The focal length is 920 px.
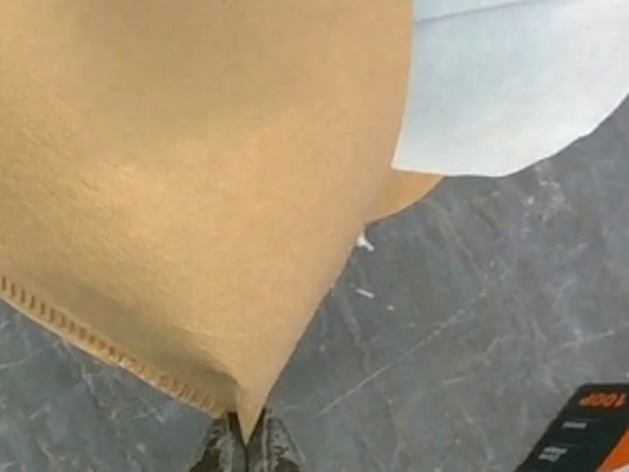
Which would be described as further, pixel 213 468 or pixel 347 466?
pixel 347 466

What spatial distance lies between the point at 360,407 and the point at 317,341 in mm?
33

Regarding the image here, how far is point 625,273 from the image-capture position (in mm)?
450

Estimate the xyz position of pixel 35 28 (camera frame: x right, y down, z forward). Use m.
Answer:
(-0.038, -0.028, 0.124)

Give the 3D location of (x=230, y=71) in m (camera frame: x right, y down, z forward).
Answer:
(-0.012, -0.022, 0.128)

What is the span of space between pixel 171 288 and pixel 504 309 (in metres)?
0.308

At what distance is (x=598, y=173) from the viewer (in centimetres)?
45.2

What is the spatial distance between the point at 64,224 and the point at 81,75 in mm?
21

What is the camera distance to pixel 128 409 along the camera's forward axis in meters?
0.330

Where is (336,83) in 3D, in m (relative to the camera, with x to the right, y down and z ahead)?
(0.003, -0.021, 0.134)

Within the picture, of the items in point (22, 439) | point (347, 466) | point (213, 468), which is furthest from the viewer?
point (347, 466)

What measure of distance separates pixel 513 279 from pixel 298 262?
30.3 centimetres

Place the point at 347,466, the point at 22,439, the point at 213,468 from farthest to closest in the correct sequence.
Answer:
the point at 347,466
the point at 22,439
the point at 213,468

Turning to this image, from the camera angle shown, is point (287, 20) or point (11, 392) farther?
point (11, 392)

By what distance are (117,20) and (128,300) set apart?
38mm

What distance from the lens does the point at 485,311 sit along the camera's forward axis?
0.409 metres

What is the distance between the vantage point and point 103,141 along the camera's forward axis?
0.125 metres

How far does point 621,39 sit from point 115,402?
0.207 metres

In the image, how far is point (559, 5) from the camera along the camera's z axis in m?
0.241

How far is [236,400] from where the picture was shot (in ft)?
0.421

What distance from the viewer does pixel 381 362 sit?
0.381 m

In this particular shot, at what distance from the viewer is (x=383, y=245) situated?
15.41 inches
